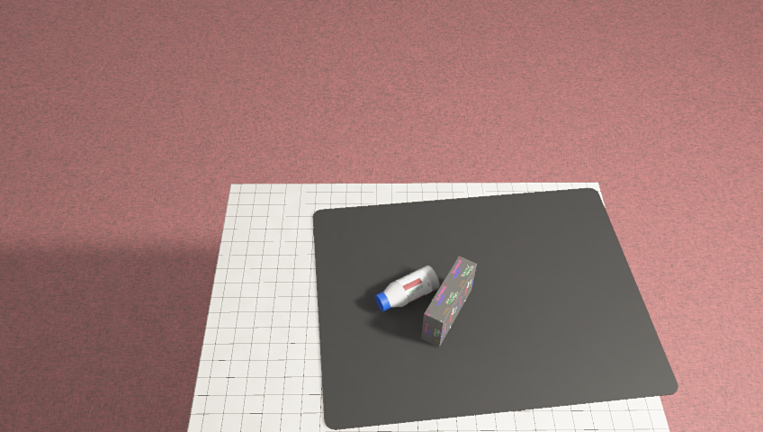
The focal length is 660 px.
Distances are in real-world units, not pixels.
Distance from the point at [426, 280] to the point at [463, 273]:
7.3 cm
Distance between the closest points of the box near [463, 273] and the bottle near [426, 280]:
1.4 cm
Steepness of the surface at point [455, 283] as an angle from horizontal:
0 deg
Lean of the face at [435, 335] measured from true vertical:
0 deg
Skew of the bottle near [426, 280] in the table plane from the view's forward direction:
60 deg
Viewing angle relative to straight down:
39 deg
